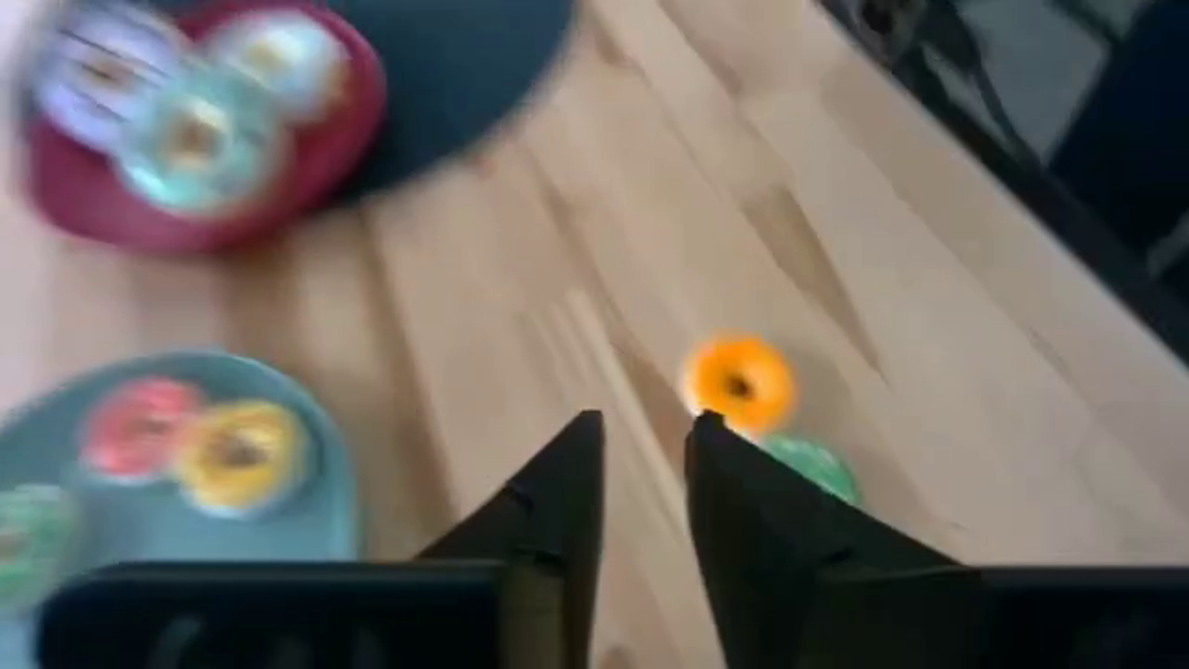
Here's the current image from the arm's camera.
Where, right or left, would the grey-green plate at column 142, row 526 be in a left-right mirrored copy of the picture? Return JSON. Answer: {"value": "right"}
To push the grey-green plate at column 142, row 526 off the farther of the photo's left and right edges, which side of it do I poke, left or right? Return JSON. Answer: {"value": "left"}
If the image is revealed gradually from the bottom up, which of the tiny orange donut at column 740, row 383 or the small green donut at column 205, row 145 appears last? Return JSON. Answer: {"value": "the small green donut"}
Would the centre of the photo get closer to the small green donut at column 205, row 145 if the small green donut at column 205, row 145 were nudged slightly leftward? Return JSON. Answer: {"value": "no"}
